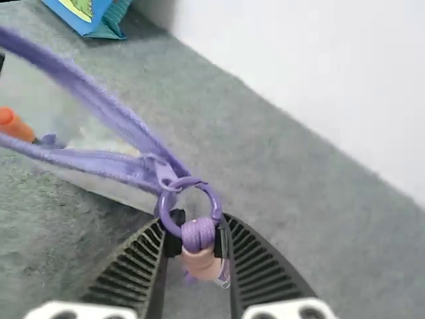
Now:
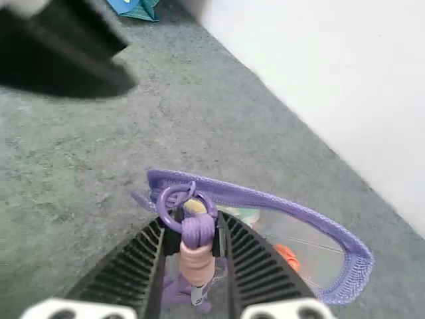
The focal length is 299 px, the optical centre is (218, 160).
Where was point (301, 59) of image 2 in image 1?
[284, 54]
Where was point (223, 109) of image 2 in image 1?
[208, 118]
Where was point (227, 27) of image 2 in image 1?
[200, 34]
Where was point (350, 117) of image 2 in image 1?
[347, 107]
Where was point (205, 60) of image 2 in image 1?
[182, 71]
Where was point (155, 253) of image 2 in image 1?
on the gripper
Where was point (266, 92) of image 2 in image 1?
[252, 94]
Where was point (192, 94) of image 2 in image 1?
[172, 107]
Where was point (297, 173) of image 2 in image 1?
[300, 175]
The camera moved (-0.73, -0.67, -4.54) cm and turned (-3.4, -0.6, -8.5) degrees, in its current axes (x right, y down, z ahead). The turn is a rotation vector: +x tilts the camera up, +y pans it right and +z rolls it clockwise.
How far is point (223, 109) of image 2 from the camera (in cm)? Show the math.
In image 1: (208, 118)
Lens distortion: small
Corrected for the turn = (208, 118) rotated by (3.4, 0.6, 8.5) degrees = (219, 99)
Shift in y = 99 - 109 = -10 px
Pixels from centre = 99 - 160 = -61 px
Depth = (focal length * move down - pixels from centre * move ahead) / shift = (299 * (-0.67) - (-61) * (-4.54)) / (-10) = (-200.33 - 276.94) / (-10) = -477.27 / (-10) = 47.7 cm
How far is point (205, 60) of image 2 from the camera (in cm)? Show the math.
In image 1: (182, 71)
Lens distortion: small
Corrected for the turn = (182, 71) rotated by (3.4, 0.6, 8.5) degrees = (200, 47)
Shift in y = 47 - 60 = -13 px
Pixels from centre = 47 - 160 = -113 px
Depth = (focal length * move down - pixels from centre * move ahead) / shift = (299 * (-0.67) - (-113) * (-4.54)) / (-13) = (-200.33 - 513.02) / (-13) = -713.35 / (-13) = 54.9 cm
